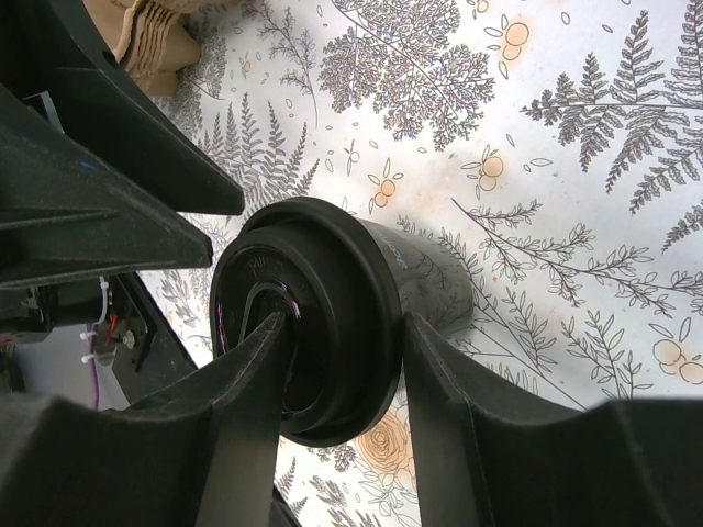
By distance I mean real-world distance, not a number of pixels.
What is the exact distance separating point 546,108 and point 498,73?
0.030 meters

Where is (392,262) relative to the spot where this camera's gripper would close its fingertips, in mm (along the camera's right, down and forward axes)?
(16, -21, 2)

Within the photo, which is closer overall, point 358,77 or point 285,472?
point 358,77

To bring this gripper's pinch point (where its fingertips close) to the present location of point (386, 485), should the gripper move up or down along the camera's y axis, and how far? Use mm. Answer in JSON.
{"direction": "down", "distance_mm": 110}

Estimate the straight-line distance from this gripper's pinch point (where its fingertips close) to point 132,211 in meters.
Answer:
0.085

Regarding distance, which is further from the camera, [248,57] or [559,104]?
[248,57]

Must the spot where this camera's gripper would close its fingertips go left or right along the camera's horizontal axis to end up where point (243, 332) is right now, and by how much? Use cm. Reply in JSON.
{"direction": "left", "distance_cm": 3.9}

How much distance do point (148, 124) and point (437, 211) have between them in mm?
141

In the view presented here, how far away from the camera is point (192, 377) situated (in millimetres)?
89

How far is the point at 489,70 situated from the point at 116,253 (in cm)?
18.3

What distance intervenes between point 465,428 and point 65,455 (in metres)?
0.052

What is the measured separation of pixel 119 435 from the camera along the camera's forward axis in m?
0.043

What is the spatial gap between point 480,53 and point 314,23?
0.403 ft

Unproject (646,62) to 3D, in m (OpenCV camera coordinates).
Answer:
(0.114, -0.080, 0.166)

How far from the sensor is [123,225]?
154 mm

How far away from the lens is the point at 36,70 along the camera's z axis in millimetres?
170

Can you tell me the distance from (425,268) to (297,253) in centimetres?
6.6

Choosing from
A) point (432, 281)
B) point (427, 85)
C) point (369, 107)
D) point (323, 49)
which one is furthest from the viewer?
point (323, 49)

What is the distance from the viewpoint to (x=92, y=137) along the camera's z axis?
18.3 centimetres

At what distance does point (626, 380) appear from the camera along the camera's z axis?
17.4 centimetres

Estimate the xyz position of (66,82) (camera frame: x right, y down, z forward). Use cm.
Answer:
(-11.5, -7.4, 17.1)

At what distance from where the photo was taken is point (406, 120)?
0.772 feet

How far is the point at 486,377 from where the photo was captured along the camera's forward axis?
0.296ft

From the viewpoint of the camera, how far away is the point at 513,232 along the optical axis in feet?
0.659

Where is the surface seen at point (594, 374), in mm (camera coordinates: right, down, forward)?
(103, 45, 181)

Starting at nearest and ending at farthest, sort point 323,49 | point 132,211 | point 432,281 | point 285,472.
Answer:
point 132,211
point 432,281
point 323,49
point 285,472
